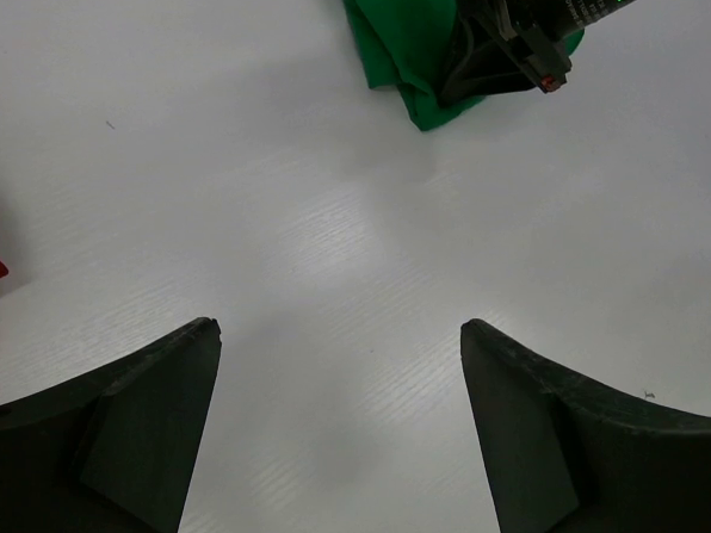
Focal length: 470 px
| the surface at (493, 394) distance from viewpoint | 0.117 m. |
| the surface at (457, 98) distance from viewpoint | 0.355 m. |
| the surface at (81, 420) distance from viewpoint | 0.077 m. |
| the surface at (416, 33) distance from viewpoint | 0.356 m. |
| the surface at (152, 227) distance from viewpoint | 0.297 m. |
| the surface at (65, 400) distance from viewpoint | 0.083 m. |
| d(the surface at (65, 400), the surface at (152, 227)) | 0.233 m. |
